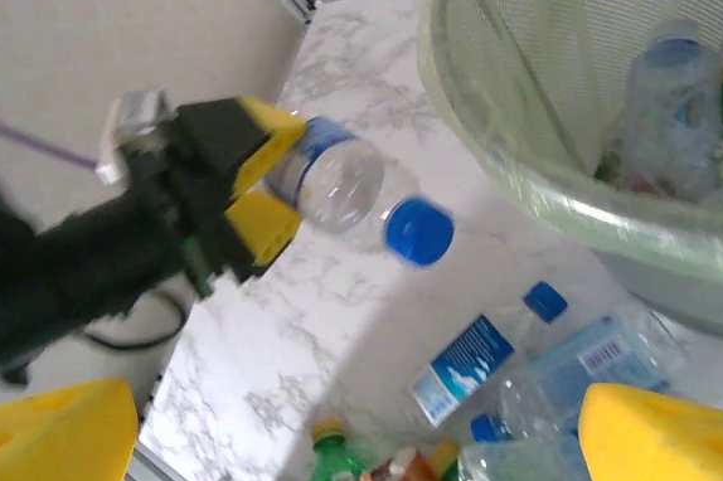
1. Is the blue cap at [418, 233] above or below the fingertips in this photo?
Above
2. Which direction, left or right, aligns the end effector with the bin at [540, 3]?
Right
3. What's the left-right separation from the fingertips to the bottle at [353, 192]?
0.3 centimetres left
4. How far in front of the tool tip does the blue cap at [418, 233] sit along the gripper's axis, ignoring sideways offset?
13.5 centimetres
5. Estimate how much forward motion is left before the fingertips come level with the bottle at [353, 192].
15.7 centimetres
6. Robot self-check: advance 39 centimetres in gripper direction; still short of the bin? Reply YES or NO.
NO
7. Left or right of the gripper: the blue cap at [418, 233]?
Right
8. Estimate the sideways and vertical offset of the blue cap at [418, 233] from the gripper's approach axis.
2.7 centimetres right; 3.1 centimetres down
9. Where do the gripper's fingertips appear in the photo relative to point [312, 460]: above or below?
Above
